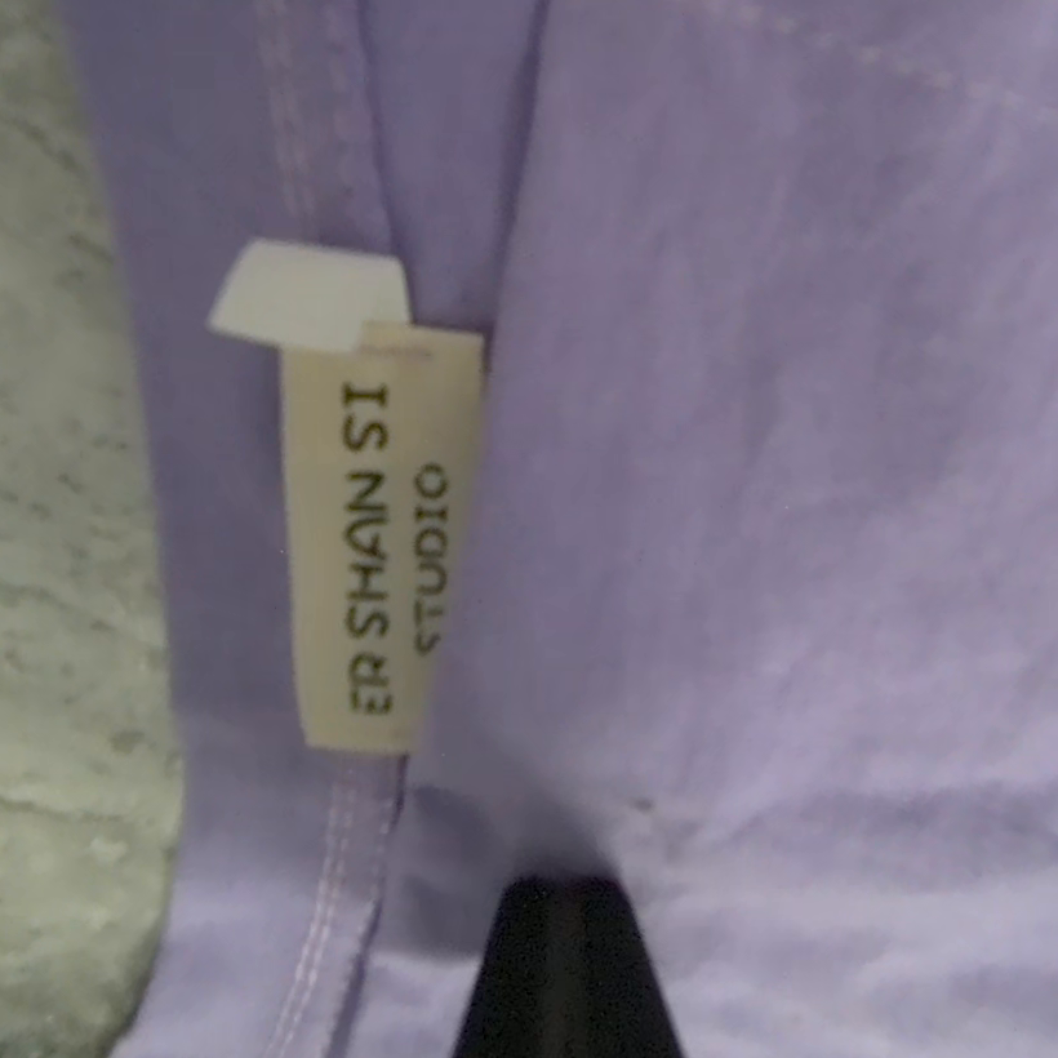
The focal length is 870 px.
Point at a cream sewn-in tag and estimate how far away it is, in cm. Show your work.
Location: (383, 412)
Edges: (288, 538), (458, 538)
Span in pixels = 458 - 288 = 170 px
True span ~ 1.6 cm
Distance from the camera = focal length * true span / span in pixels = 870 * 1.6 / 170 = 8.2 cm
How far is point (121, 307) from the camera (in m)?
0.072
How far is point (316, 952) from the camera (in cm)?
10.2
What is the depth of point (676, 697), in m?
0.087
